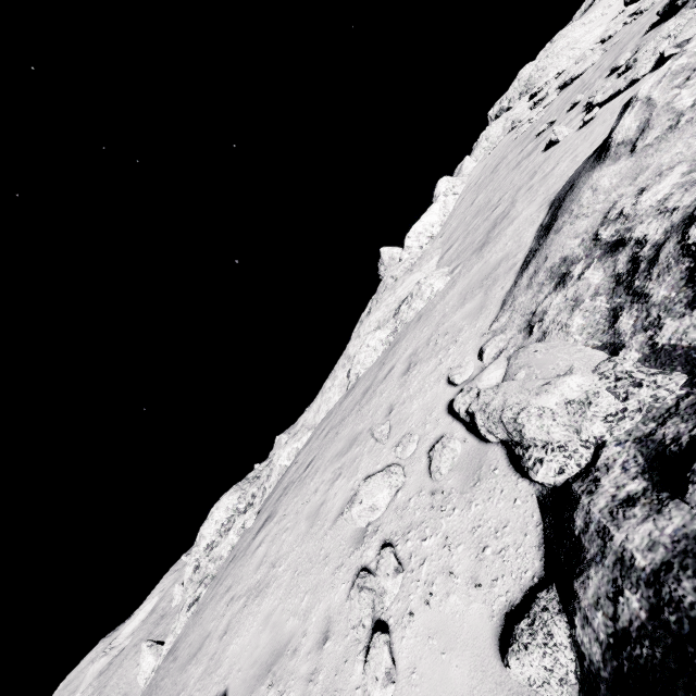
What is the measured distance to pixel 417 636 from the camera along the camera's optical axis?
3711 millimetres

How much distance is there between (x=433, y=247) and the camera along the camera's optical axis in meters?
18.9

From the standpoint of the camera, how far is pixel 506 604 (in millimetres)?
3275

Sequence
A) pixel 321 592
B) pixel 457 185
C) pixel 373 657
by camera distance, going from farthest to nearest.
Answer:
pixel 457 185
pixel 321 592
pixel 373 657

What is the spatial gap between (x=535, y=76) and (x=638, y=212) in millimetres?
69083

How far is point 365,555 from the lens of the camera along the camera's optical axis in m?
5.17

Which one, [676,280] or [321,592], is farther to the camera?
[321,592]

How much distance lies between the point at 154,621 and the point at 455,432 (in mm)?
83528

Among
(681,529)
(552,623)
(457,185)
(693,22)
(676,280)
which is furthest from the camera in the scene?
(457,185)

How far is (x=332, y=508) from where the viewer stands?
23.1 ft

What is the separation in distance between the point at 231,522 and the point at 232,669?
10.2 m

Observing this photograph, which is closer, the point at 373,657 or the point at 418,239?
the point at 373,657

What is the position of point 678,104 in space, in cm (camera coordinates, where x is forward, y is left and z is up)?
(511, -484, 357)

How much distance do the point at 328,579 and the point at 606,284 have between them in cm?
583

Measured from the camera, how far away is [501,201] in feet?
43.6

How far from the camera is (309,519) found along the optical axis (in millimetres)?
7625

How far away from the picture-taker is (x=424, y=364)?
26.8 feet

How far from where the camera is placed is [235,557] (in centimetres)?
1109

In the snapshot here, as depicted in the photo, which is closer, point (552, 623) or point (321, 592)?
point (552, 623)

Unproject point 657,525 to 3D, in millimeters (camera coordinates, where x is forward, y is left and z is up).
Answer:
(2330, -2072, -1191)

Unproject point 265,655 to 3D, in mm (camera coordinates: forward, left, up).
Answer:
(5531, 1305, -4883)

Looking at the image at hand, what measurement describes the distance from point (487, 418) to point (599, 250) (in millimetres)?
2907

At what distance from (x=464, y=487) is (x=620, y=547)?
225 centimetres
